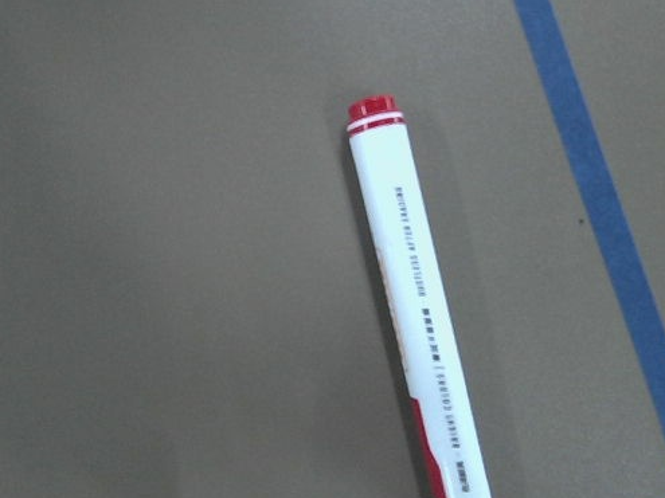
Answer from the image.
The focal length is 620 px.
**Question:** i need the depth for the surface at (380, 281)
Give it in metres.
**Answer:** around 0.179 metres

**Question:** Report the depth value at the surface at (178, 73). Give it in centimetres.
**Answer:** around 17.9 centimetres

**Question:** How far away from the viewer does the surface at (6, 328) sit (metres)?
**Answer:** around 0.178 metres

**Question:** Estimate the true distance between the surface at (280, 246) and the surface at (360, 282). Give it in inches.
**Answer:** around 1.0 inches

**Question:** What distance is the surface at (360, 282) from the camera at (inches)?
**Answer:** around 7.1 inches

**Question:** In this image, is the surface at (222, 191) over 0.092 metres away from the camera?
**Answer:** yes

